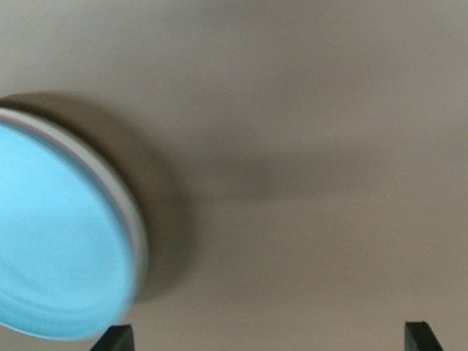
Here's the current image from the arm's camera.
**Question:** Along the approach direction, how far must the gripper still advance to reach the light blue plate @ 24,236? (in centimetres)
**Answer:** About 19.9 centimetres.

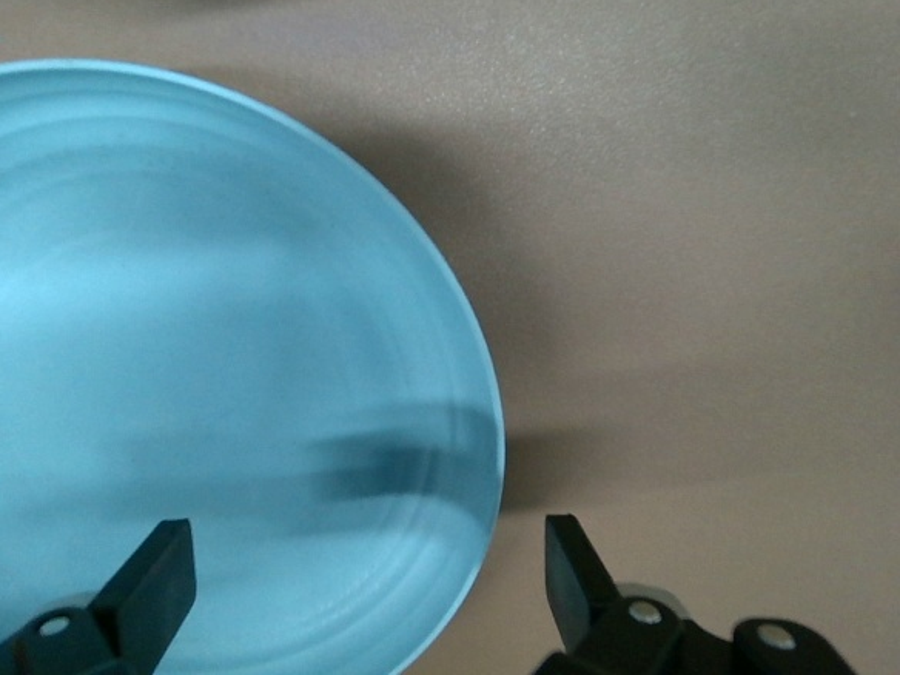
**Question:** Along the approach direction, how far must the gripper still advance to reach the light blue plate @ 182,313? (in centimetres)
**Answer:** About 1.5 centimetres.

